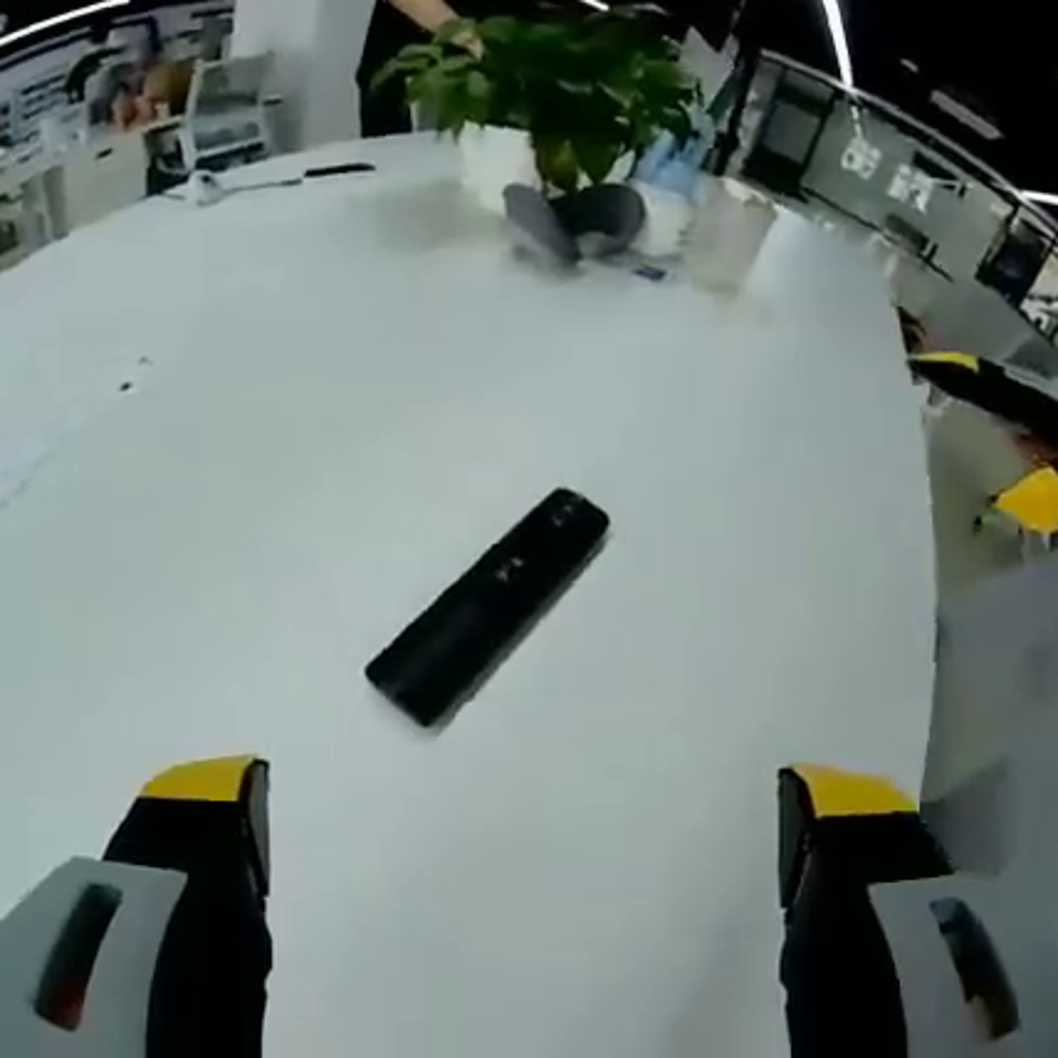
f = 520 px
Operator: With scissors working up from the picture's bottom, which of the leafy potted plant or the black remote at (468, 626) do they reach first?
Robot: the black remote
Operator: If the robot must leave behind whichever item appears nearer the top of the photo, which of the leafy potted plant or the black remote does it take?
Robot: the black remote
